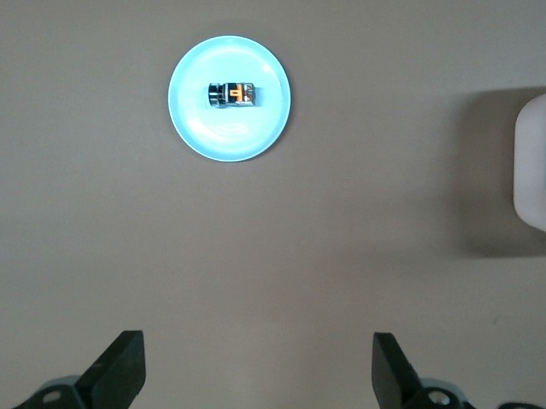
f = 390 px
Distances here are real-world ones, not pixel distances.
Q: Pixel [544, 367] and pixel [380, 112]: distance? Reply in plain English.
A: approx 49.5 cm
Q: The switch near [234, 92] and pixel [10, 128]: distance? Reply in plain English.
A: approx 37.6 cm
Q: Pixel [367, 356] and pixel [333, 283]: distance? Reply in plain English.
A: approx 13.8 cm
